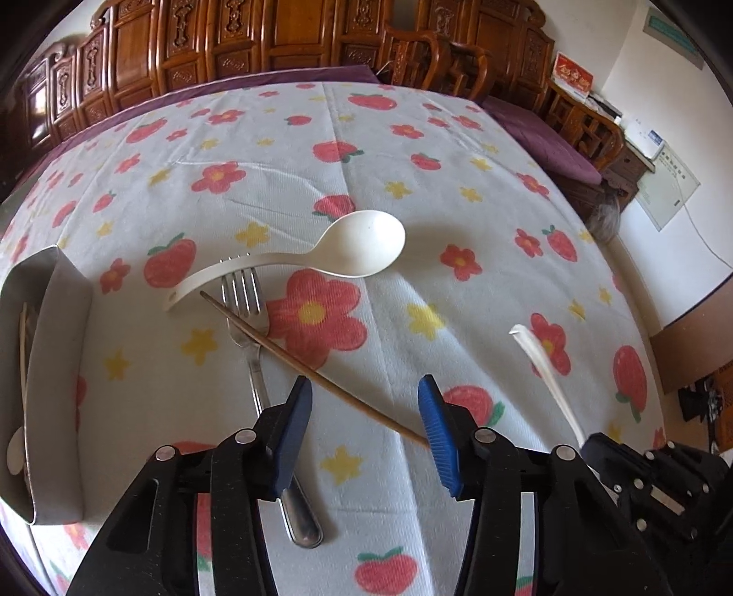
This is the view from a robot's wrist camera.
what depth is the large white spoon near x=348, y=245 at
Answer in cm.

~19.3 cm

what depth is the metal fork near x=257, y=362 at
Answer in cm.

~15.6 cm

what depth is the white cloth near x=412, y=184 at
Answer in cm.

~25.4 cm

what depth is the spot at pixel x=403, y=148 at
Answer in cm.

~28.9 cm

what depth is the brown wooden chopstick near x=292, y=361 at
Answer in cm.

~15.7 cm

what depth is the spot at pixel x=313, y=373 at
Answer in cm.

~15.7 cm

